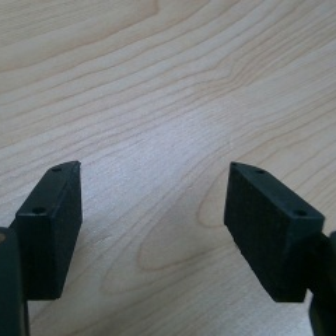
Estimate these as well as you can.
### For this image, determine the depth of point column 221, row 126.
15.0 cm

### For this image, determine the depth of point column 154, row 304.
10.4 cm

### For this image, determine the depth of point column 20, row 317.
4.5 cm

### For this image, determine the depth of point column 34, row 163.
11.9 cm

### For this image, determine the depth of point column 74, row 294.
9.9 cm

